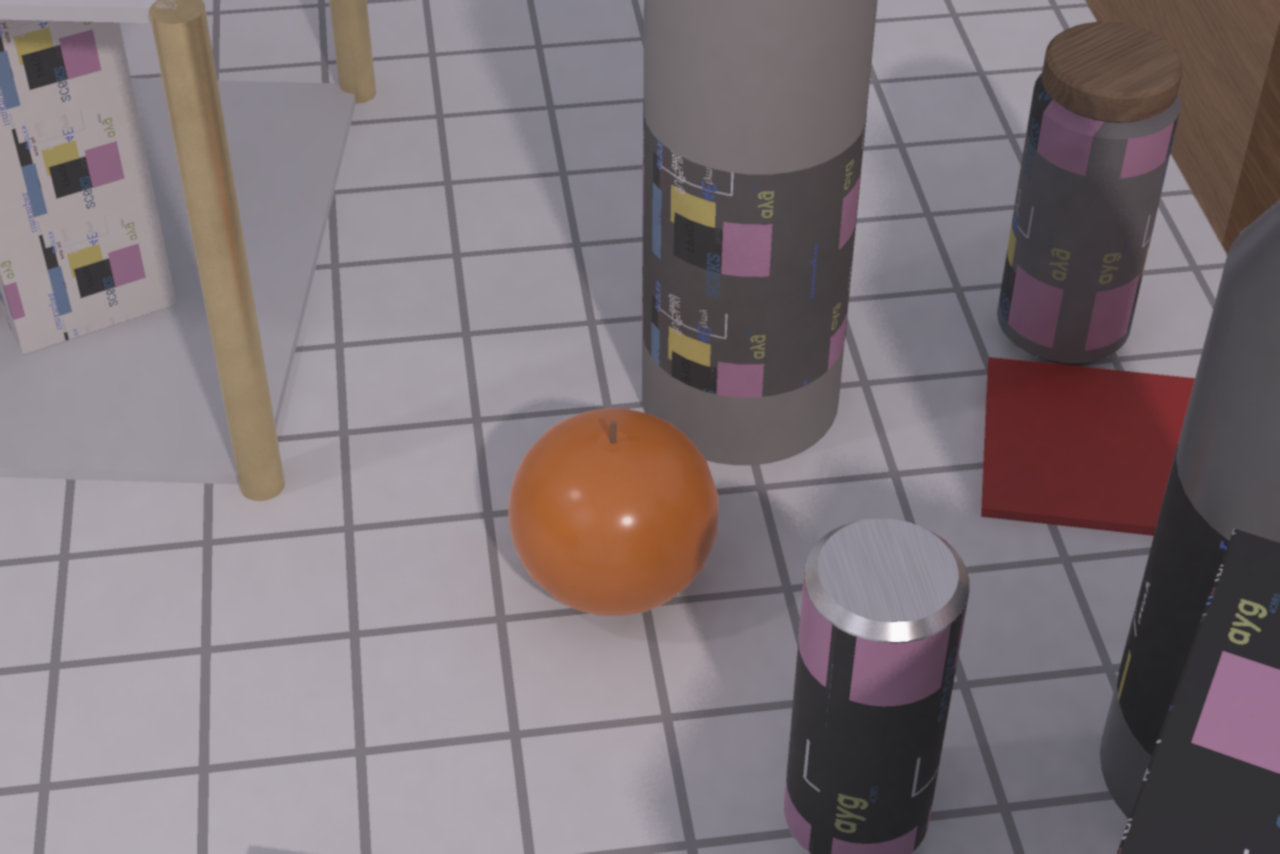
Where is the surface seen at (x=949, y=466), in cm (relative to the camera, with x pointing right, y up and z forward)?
(13.3, -1.7, 87.2)

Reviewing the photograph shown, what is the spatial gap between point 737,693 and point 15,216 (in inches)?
14.58

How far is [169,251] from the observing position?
96.7cm

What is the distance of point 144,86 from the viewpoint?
1067 mm

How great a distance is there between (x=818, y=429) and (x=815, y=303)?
0.253 feet

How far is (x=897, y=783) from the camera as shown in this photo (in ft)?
2.246

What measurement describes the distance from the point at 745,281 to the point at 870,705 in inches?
8.30

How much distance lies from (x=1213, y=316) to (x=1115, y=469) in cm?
25.7

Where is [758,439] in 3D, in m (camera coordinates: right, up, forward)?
(0.050, -0.005, 0.862)

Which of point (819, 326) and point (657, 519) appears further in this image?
point (819, 326)

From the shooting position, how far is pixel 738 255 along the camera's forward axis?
793mm

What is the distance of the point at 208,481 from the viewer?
863 mm

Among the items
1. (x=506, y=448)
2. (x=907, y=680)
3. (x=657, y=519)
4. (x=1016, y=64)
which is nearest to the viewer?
(x=907, y=680)

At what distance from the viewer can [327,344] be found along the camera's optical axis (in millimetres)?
928

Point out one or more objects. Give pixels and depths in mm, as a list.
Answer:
- can (872,686): 648 mm
- tile (1079,444): 875 mm

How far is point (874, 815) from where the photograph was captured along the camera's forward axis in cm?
69.5

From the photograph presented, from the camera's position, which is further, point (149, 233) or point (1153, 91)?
point (149, 233)

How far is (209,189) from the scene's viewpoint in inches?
29.25
